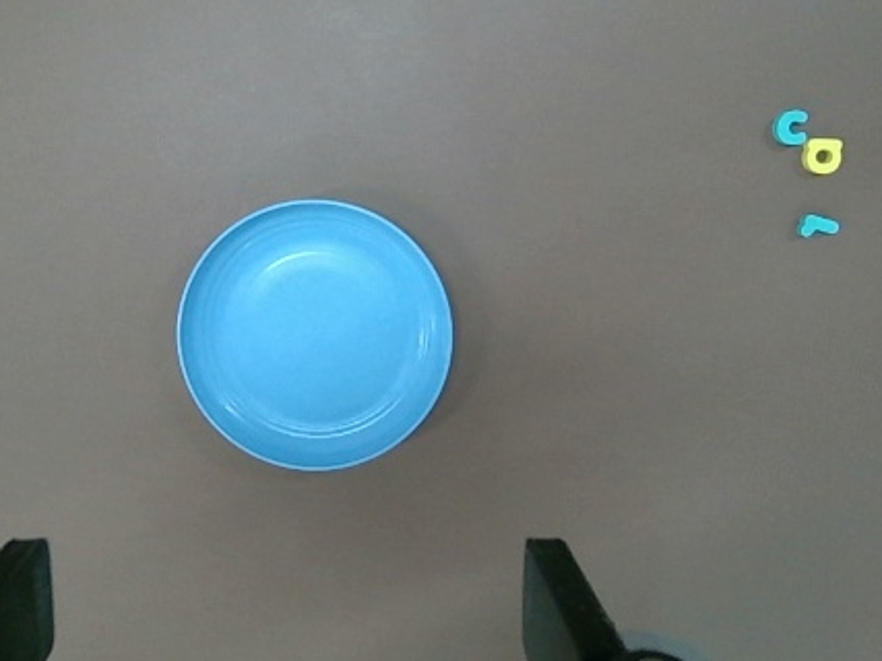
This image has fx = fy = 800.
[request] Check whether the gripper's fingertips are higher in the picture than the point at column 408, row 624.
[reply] yes
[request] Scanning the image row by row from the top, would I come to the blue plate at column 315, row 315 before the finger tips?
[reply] yes
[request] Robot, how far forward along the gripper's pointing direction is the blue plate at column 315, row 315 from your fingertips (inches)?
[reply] 16.7
